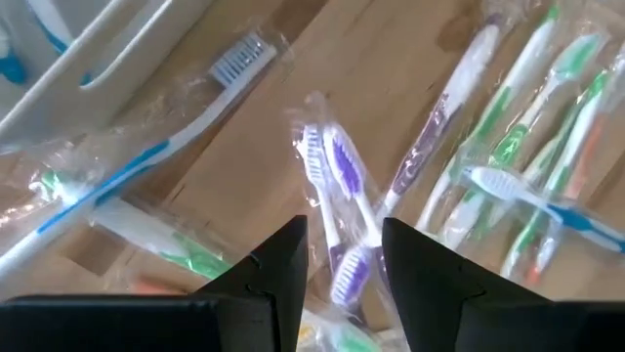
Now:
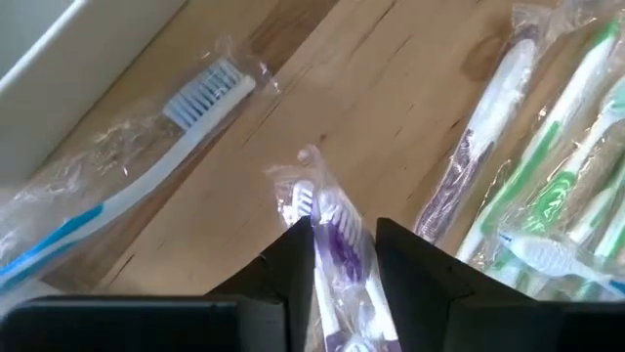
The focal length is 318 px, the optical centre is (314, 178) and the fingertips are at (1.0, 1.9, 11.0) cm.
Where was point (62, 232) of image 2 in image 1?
[140, 158]
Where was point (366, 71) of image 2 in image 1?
[361, 44]
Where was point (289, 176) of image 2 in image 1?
[300, 118]
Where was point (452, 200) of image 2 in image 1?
[430, 146]
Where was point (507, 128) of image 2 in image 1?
[473, 92]
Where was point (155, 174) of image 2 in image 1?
[205, 118]
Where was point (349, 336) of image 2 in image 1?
[348, 247]
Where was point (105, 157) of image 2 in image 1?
[168, 106]
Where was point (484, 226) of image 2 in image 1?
[454, 168]
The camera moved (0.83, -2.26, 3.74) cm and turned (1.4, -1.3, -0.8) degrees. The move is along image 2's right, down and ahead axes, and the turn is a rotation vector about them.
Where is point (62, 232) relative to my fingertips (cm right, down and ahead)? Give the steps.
Same point in image 1: (140, 158)
Lens distortion: small
Corrected for the turn = (140, 158) rotated by (-1.4, 1.3, 0.8) degrees = (150, 164)
Disparity in x = 150 - 62 = 88 px
Pixels from centre = 150 - 314 = -164 px
Depth = (focal length × move right - pixels from centre × move ahead) / disparity = (318 × 0.83 - (-164) × 3.74) / 88 = (263.94 - (-613.36)) / 88 = 877.3 / 88 = 10.0 cm
Right of the camera = (x - centre x) × depth / focal length = (62 - 314) × 10.0 / 318 = -7.9 cm
Down from the camera = (y - centre y) × depth / focal length = (232 - 178) × 10.0 / 318 = 1.7 cm
From the fingertips = (right, down, depth) - fingertips = (-7.9, 1.7, 10.0) - (1.0, 1.9, 11.0) = (-8.9, -0.2, -1.0) cm
Between the fingers? no
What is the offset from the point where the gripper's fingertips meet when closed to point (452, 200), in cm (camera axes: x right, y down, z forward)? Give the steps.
Same point in image 1: (430, 146)
Lens distortion: small
Corrected for the turn = (430, 146) rotated by (-1.4, 1.3, 0.8) degrees = (438, 155)
Disparity in y = 155 - 200 = -45 px
Pixels from centre = 155 - 178 = -23 px
Depth = (focal length × move down - pixels from centre × move ahead) / disparity = (318 × (-2.26) - (-23) × 3.74) / (-45) = (-718.68 - (-86.02)) / (-45) = -632.66 / (-45) = 14.1 cm
Right of the camera = (x - centre x) × depth / focal length = (452 - 314) × 14.1 / 318 = 6.1 cm
Down from the camera = (y - centre y) × depth / focal length = (200 - 178) × 14.1 / 318 = 1.0 cm
From the fingertips = (right, down, depth) - fingertips = (6.1, 1.0, 14.1) - (1.0, 1.9, 11.0) = (5.1, -0.9, 3.1) cm
Between the fingers? no
